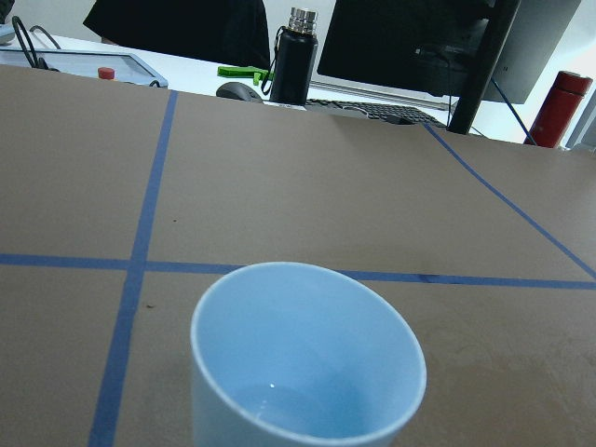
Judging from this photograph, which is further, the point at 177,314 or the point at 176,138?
the point at 176,138

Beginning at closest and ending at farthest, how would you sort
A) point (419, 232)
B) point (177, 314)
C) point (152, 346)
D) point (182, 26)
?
point (152, 346) < point (177, 314) < point (419, 232) < point (182, 26)

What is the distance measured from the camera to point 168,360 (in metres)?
0.224

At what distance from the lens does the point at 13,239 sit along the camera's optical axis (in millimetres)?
277

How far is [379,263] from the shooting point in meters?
0.344

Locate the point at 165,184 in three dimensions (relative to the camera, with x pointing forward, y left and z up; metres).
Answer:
(0.377, 0.117, 0.033)

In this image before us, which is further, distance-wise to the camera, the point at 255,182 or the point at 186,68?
the point at 186,68

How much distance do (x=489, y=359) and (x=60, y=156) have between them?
1.245 ft

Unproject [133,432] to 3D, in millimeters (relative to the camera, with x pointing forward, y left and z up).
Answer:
(188, 72, -93)

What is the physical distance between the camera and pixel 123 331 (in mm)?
234

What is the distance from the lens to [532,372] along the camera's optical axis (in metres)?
0.273

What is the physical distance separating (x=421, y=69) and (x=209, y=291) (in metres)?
0.748

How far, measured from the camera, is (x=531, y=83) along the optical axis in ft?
3.059

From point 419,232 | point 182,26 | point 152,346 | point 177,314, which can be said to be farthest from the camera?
point 182,26

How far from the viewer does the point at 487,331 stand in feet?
0.983

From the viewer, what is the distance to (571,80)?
2.675 feet

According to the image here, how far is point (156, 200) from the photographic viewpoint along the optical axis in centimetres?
35.2

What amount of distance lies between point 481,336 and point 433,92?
0.652 meters

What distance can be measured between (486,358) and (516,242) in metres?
0.192

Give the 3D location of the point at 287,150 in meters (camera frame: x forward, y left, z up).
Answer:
(0.507, 0.013, 0.084)

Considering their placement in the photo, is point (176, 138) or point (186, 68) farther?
point (186, 68)

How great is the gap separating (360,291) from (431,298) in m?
0.142

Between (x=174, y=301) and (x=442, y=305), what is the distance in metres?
0.189
